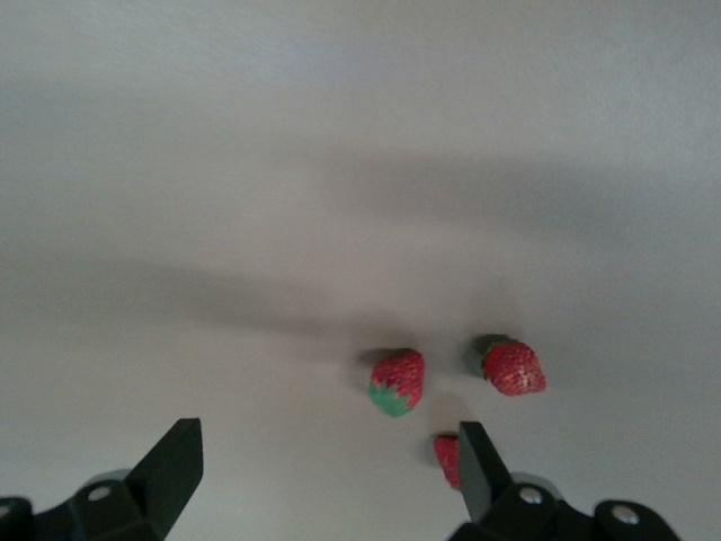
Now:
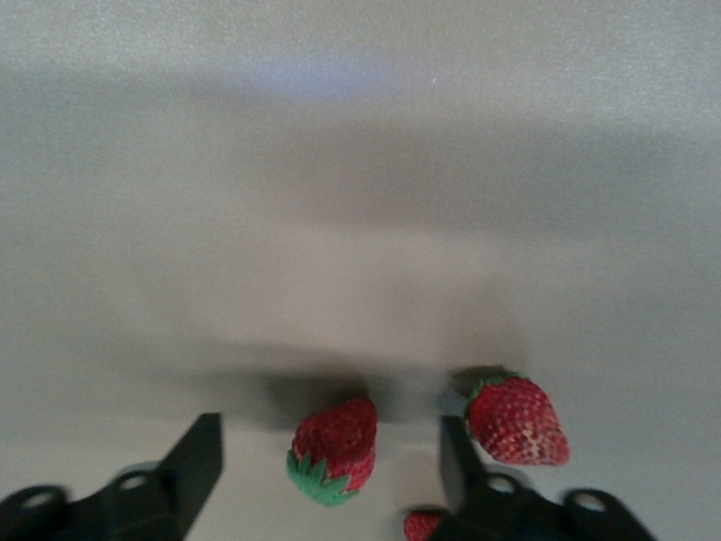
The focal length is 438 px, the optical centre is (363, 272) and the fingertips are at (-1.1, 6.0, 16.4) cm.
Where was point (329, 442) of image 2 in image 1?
[397, 376]
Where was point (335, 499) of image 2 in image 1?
[400, 411]
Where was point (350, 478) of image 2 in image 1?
[410, 397]
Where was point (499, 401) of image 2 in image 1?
[504, 353]
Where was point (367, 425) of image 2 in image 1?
[420, 368]
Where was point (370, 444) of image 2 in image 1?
[421, 379]
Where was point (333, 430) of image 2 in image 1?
[399, 370]
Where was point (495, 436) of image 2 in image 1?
[501, 374]
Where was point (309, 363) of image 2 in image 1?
[382, 327]
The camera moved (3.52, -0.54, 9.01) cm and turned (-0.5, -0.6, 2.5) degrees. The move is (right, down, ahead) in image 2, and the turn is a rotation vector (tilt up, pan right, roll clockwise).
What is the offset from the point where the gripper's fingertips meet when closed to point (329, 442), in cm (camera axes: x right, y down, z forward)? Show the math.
Match in image 1: (397, 376)
Lens distortion: small
Without the rotation = (397, 376) rotated by (0.5, 0.6, -2.5) degrees = (406, 370)
Disparity in x = 406 − 329 = 77 px
Pixels from centre = 406 − 363 = 43 px
Depth = (focal length × move right − pixels from centre × move ahead) / disparity = (438 × 3.52 − 43 × 9.01) / 77 = (1541.76 − 387.43) / 77 = 1154.33 / 77 = 15.0 cm
Right of the camera = (x − centre x) × depth / focal length = (329 − 363) × 15.0 / 438 = -1.2 cm
Down from the camera = (y − centre y) × depth / focal length = (442 − 272) × 15.0 / 438 = 5.8 cm
From the fingertips = (right, down, depth) − fingertips = (-1.2, 5.8, 15.0) − (-1.1, 6.0, 16.4) = (-0.1, -0.2, -1.4) cm
Between the fingers? yes
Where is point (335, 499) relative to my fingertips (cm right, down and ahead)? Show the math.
Match in image 1: (400, 411)
Lens distortion: small
Without the rotation = (400, 411) rotated by (0.5, 0.6, -2.5) degrees = (410, 405)
Disparity in y = 405 − 499 = -94 px
Pixels from centre = 405 − 272 = 133 px
Depth = (focal length × move down − pixels from centre × move ahead) / disparity = (438 × (-0.54) − 133 × 9.01) / (-94) = (-236.52 − 1198.33) / (-94) = -1434.85 / (-94) = 15.3 cm
Right of the camera = (x − centre x) × depth / focal length = (335 − 363) × 15.3 / 438 = -1.0 cm
Down from the camera = (y − centre y) × depth / focal length = (499 − 272) × 15.3 / 438 = 7.9 cm
From the fingertips = (right, down, depth) − fingertips = (-1.0, 7.9, 15.3) − (-1.1, 6.0, 16.4) = (0.1, 1.9, -1.1) cm
Between the fingers? no
